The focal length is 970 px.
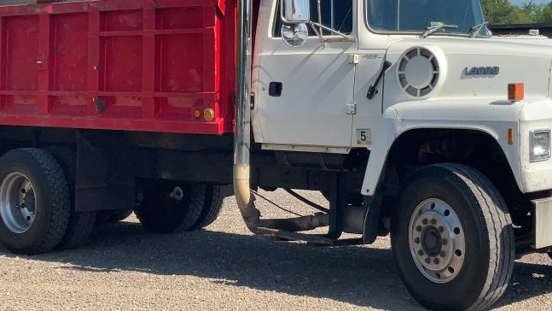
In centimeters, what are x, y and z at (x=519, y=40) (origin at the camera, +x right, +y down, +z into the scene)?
(188, -89, 748)

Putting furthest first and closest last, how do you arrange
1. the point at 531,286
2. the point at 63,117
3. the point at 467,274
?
1. the point at 63,117
2. the point at 531,286
3. the point at 467,274

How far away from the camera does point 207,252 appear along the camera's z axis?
9.92 metres

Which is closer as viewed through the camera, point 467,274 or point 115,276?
point 467,274

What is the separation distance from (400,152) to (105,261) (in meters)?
3.31

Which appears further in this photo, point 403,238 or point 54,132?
point 54,132

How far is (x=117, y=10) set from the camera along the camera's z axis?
9099 millimetres

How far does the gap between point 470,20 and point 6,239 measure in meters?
5.17

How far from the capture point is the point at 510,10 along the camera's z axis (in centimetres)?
5698

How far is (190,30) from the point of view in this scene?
27.8ft

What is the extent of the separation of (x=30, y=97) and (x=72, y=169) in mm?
870

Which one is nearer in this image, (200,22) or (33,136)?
(200,22)

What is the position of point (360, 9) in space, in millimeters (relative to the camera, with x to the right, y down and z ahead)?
(668, -1150, 7630)

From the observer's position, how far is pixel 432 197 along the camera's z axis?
7.02 meters

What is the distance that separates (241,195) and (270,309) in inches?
56.8

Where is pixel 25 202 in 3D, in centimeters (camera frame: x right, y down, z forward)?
(-262, 49, 1017)

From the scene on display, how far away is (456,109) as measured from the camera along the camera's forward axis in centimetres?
682

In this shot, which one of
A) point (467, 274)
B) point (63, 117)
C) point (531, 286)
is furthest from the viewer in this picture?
point (63, 117)

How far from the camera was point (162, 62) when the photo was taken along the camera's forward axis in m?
8.76

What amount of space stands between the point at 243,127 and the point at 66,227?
2.65 meters

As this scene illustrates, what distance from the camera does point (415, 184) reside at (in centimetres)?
712

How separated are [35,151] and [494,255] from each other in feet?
16.9

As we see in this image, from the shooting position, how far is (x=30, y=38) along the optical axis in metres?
9.92
